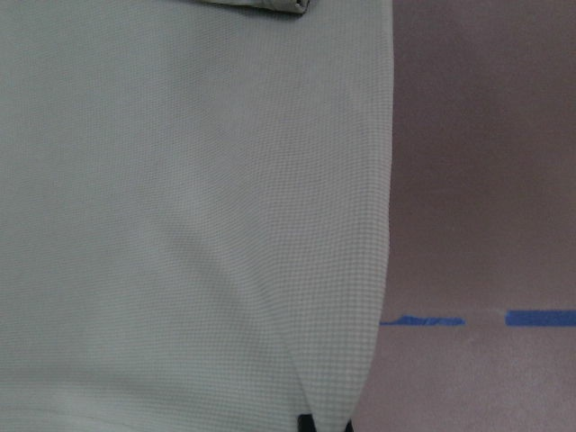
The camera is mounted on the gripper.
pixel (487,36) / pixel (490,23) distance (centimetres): 0.7
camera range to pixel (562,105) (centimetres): 23.0
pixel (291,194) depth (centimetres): 21.8
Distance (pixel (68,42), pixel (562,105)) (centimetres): 32.4
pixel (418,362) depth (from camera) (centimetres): 26.6
